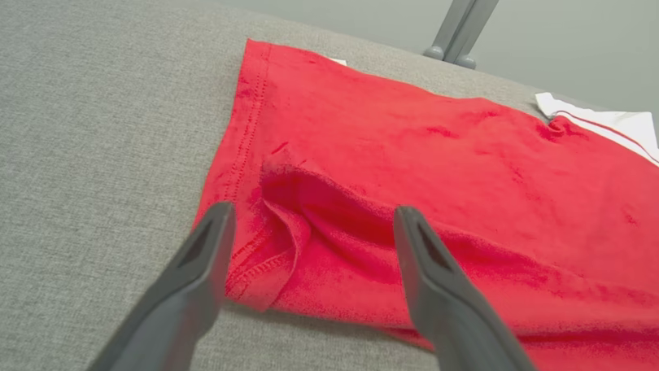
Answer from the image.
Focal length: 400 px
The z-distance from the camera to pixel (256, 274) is 161 mm.
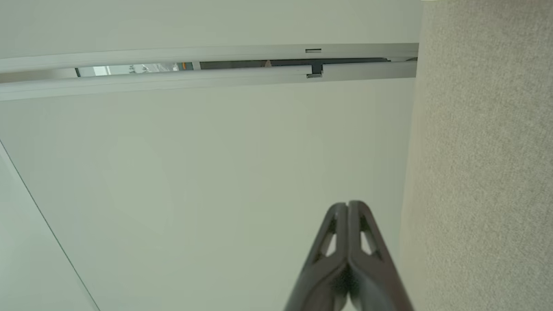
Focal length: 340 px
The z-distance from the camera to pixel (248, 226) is 1001 mm.
